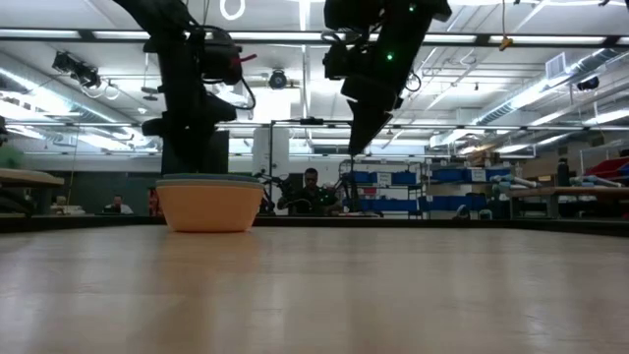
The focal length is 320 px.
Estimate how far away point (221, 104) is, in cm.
49.3
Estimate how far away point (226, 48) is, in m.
0.56
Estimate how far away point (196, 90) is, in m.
0.53
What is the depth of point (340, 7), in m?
0.41
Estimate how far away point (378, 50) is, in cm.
40.7
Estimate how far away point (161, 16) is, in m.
0.50
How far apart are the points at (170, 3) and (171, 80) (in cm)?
11.7
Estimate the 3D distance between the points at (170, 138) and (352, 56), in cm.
32.9
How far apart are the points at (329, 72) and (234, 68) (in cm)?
21.7
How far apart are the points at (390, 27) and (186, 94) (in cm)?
32.8
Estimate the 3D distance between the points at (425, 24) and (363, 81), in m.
0.12
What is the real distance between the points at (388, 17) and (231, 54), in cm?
28.5
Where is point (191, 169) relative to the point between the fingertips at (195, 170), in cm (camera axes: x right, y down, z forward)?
-1.0, -0.2, 0.8
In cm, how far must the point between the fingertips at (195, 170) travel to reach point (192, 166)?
1.5
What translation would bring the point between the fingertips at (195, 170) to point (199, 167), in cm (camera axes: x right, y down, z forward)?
1.2, -0.5, -1.4
